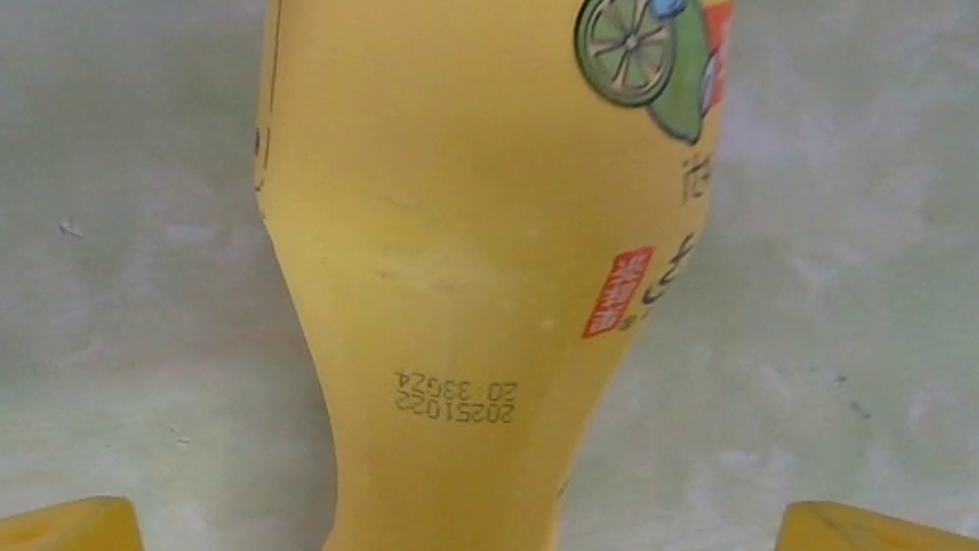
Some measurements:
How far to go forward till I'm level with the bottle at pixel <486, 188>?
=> Around 0.007 m forward.
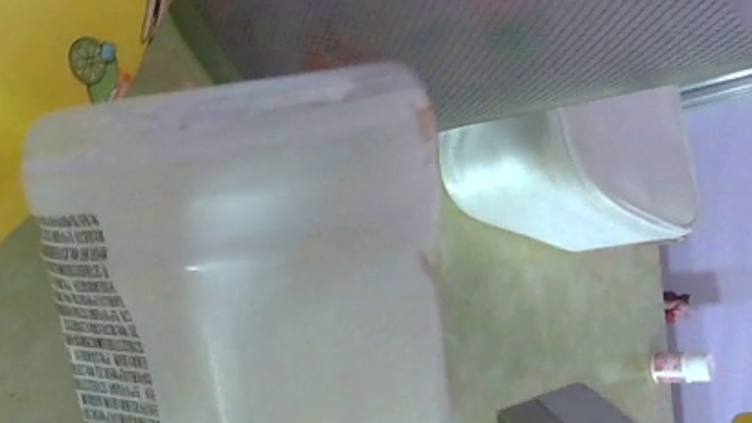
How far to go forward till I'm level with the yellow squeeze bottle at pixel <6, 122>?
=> Around 0.113 m forward.
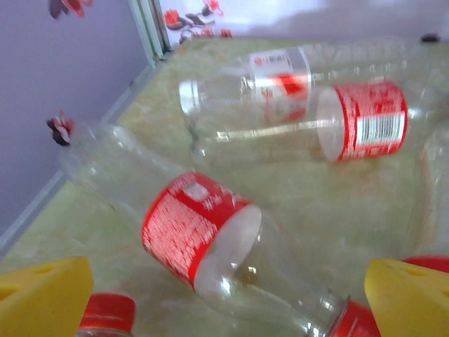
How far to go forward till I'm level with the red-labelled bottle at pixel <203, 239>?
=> Around 0.036 m forward.
